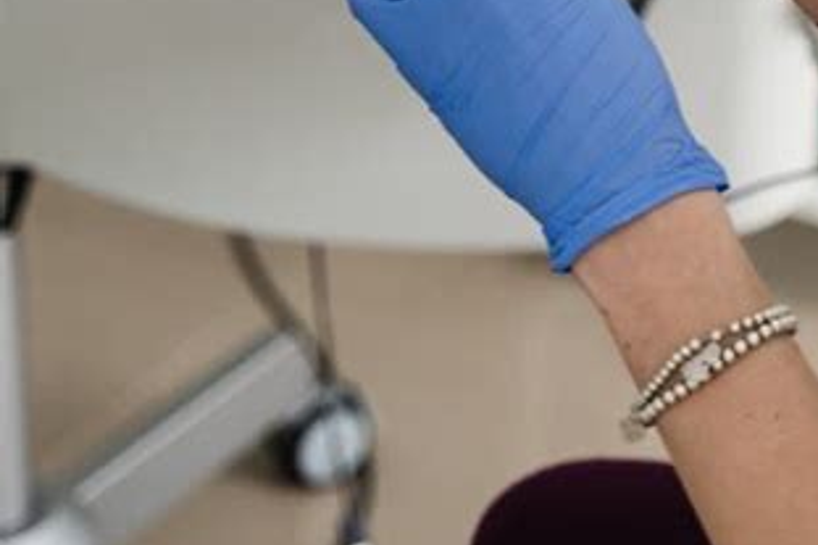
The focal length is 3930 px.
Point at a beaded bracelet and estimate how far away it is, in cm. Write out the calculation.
Position in the image: (706, 364)
Edge pixels: (624, 422), (790, 306)
Span in pixels = √((790 − 624)² + (422 − 306)²) = 203 px
Physical span ≈ 6.8 cm
Distance from the camera = focal length × physical span ÷ span in pixels = 3930 × 6.8 ÷ 203 = 131.6 cm
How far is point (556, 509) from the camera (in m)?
1.58
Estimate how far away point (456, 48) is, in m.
1.37
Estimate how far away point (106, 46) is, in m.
1.84
